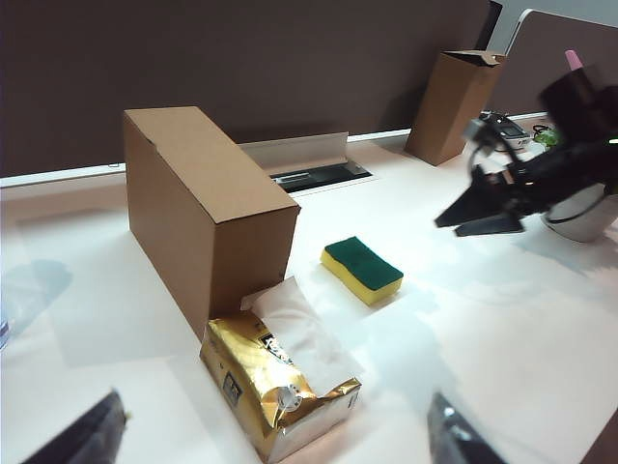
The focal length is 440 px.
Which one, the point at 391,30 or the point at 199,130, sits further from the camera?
the point at 391,30

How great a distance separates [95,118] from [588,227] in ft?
2.948

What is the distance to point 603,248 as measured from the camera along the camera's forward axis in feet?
2.948

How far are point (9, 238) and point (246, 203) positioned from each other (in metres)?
0.344

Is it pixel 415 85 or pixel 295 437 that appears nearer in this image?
pixel 295 437

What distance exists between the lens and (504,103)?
56.86 inches

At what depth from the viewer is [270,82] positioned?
784 millimetres

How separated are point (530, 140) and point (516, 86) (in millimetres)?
191

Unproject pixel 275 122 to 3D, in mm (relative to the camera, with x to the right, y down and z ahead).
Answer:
(-81, -215, 849)

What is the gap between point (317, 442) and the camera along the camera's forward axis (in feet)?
1.376

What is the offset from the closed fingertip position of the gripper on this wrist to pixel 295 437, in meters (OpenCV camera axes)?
(-0.010, 0.142, 0.292)

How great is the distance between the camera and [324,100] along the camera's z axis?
2.932 ft

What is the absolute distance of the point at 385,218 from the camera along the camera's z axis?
0.794 metres

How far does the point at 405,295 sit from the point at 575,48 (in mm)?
1357

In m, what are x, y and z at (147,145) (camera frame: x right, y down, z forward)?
(-0.182, -0.094, 0.470)

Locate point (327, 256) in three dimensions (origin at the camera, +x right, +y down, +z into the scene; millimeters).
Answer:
(15, 33, 624)

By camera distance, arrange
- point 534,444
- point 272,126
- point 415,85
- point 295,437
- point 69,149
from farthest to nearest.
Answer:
point 415,85 > point 272,126 > point 69,149 > point 534,444 > point 295,437

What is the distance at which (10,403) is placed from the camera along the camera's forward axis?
0.382 meters

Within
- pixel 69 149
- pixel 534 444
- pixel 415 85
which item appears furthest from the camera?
pixel 415 85

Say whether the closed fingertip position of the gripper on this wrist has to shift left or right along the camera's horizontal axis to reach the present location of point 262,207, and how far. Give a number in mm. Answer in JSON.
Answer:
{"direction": "left", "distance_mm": 42}

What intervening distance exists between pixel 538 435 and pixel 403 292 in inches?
9.25

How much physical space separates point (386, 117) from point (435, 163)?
163mm

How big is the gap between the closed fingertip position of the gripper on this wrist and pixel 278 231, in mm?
338

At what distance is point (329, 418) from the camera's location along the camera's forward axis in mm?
414

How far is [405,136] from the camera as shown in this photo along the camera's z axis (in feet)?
3.846

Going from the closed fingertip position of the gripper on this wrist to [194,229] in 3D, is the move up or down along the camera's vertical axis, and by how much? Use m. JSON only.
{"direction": "up", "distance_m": 0.041}

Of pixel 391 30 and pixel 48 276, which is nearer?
pixel 48 276
